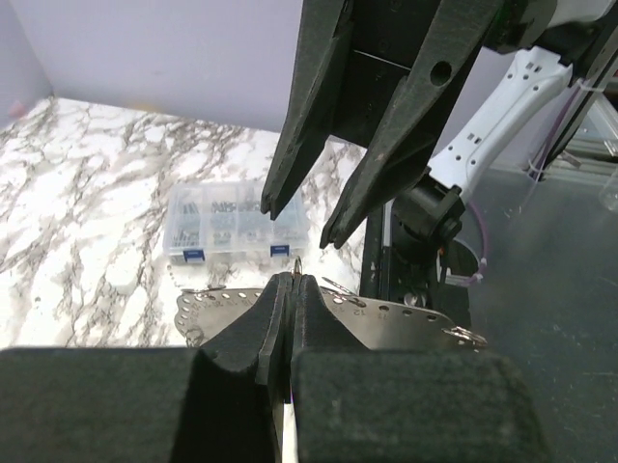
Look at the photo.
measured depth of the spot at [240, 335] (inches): 3
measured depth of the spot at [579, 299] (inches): 22
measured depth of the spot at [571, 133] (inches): 27
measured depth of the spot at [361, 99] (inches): 8
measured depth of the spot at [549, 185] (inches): 29
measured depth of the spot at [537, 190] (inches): 28
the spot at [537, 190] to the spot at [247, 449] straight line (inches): 32
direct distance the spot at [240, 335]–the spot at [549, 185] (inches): 32
